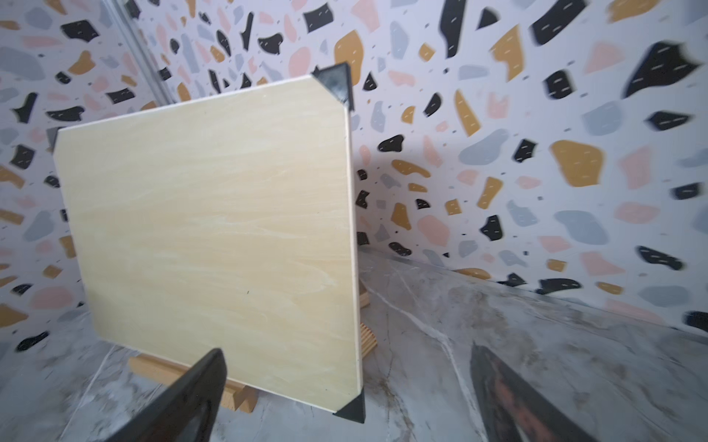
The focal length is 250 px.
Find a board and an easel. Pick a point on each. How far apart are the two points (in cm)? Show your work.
Board: pixel (207, 190), depth ≈ 25.6 cm
Easel: pixel (239, 398), depth ≈ 28.8 cm
Offset in the image plane ≈ 22.2 cm
Depth offset = 28.8 − 25.6 = 3.2 cm
Distance = √(offset in the image plane² + depth offset²) = √(22.2² + 3.2²) = 22.4 cm
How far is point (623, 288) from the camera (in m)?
0.321
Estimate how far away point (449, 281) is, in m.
0.414
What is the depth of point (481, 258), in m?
0.414
